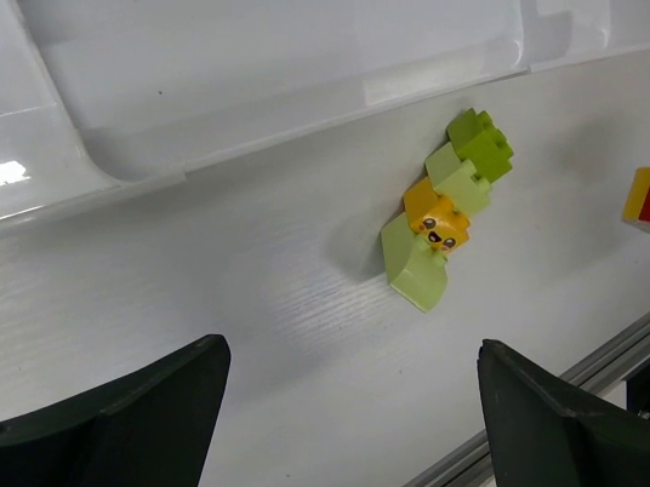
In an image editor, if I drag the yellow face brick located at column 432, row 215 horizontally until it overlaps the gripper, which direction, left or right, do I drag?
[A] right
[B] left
[B]
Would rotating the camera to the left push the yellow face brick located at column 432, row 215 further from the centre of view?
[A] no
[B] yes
[B]
